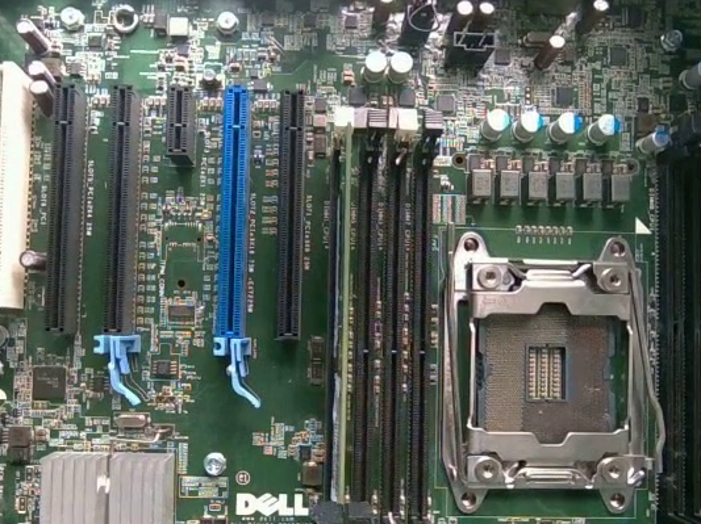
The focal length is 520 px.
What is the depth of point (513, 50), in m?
0.199
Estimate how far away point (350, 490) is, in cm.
18.8
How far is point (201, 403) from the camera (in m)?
0.192
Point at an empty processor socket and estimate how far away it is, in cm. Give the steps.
Pixel: (551, 374)
Opposite edges: (544, 260), (544, 489)
Apparent size = 489 - 260 = 229 px
Actual size ≈ 8.4 cm
Depth = focal length * actual size / apparent size = 520 * 8.4 / 229 = 19.1 cm
